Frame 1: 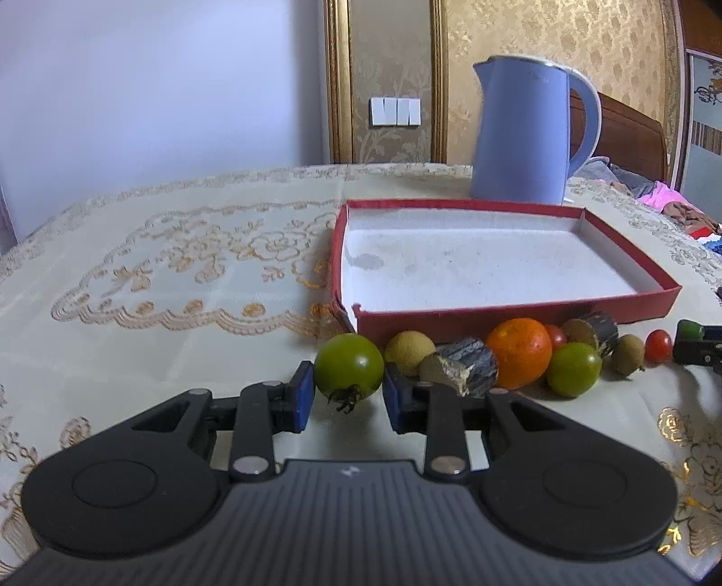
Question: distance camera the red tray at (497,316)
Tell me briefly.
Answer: About 19 cm.

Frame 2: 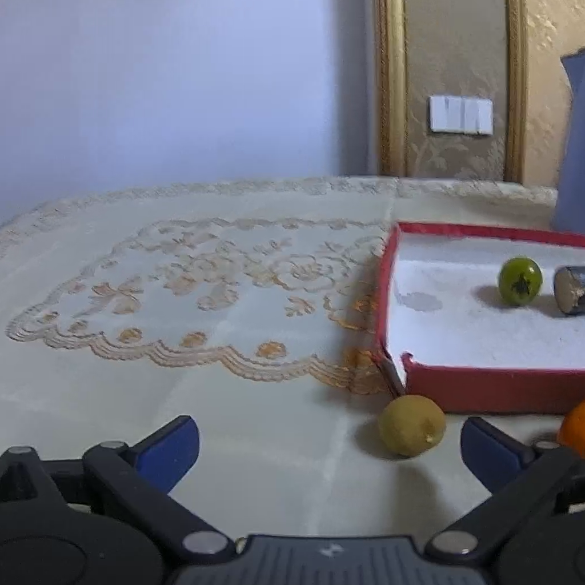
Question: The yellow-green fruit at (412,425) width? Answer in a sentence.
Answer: I'd put it at 3 cm.

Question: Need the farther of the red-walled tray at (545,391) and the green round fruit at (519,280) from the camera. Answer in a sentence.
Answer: That would be the green round fruit.

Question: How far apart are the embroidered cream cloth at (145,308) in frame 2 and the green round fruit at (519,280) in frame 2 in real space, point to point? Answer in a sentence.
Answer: The distance is about 27 cm.

